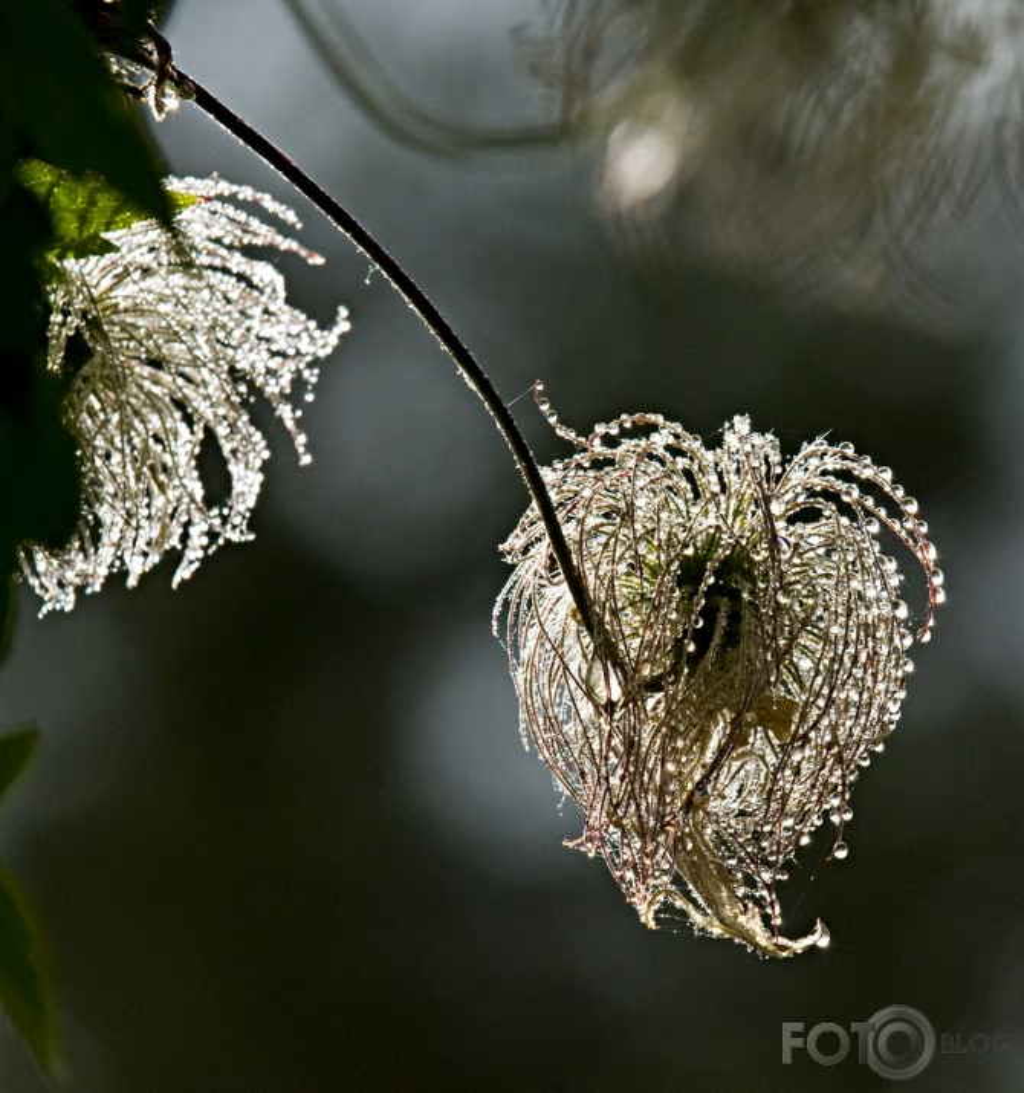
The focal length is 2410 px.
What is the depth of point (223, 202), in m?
0.340
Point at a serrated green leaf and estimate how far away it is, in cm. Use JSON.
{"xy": [84, 208], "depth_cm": 24.4}
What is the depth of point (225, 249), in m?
0.338
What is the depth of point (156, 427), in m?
0.333
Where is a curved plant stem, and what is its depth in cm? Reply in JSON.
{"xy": [424, 315], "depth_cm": 26.6}
